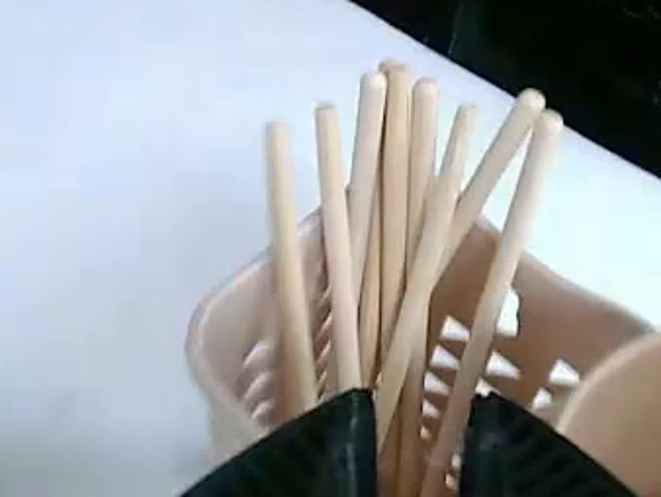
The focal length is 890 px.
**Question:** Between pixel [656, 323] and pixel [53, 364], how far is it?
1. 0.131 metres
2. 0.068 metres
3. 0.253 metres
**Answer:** 3. 0.253 metres

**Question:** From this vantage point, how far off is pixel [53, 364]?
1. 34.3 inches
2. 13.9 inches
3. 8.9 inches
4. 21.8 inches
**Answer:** 2. 13.9 inches

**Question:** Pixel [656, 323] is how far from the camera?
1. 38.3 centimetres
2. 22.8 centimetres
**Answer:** 1. 38.3 centimetres

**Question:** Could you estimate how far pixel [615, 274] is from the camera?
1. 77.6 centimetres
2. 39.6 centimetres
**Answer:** 2. 39.6 centimetres

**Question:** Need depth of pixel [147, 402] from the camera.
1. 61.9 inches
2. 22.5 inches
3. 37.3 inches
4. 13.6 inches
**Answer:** 4. 13.6 inches

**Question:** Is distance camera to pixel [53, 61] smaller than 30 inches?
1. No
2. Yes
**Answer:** 2. Yes

